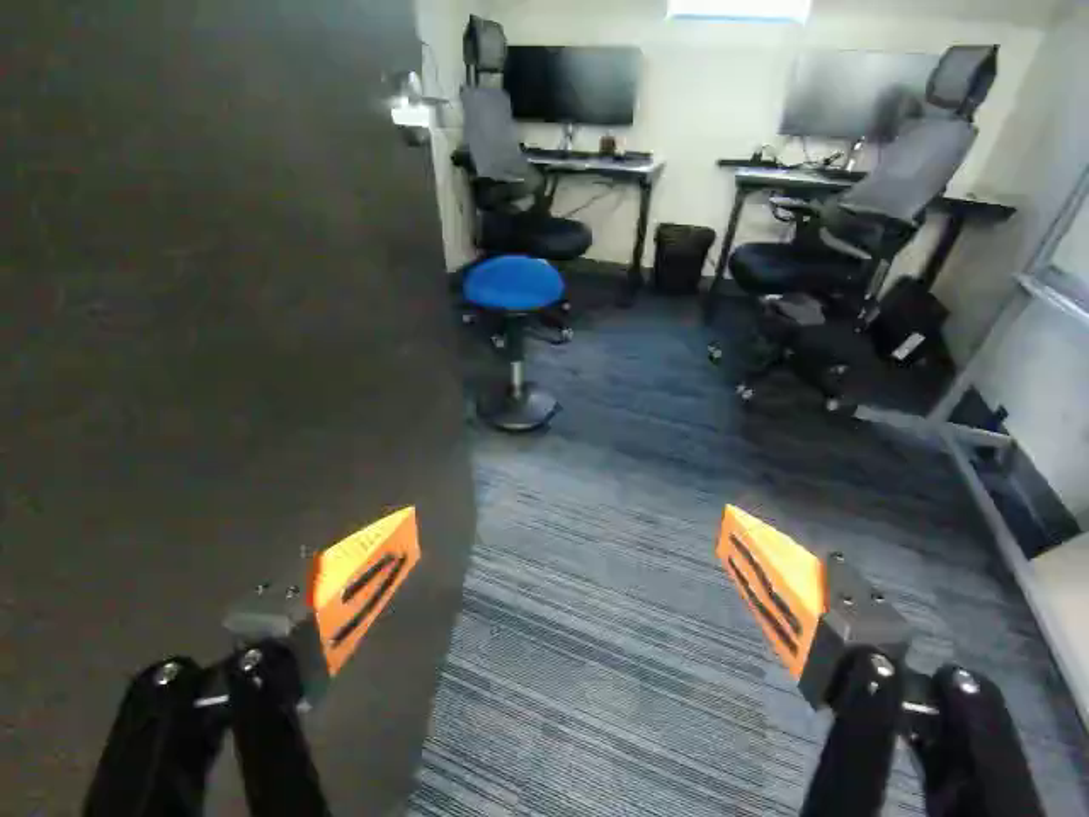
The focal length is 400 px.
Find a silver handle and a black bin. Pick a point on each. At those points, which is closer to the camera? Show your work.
Silver handle: pixel (416, 113), depth ≈ 53.0 cm
Black bin: pixel (683, 256), depth ≈ 254.0 cm
Compare the depths: 53.0 < 254.0
Closer to the camera: silver handle
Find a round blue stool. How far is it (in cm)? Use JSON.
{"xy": [514, 286], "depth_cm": 124.1}
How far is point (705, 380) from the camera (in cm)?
187.8
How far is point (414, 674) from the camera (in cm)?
73.4
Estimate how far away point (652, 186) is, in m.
2.426
